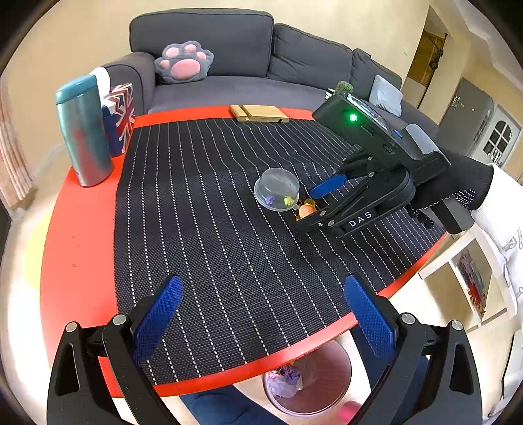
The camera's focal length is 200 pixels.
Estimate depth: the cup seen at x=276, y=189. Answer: 241 millimetres.
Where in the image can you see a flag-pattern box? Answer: x=119, y=118
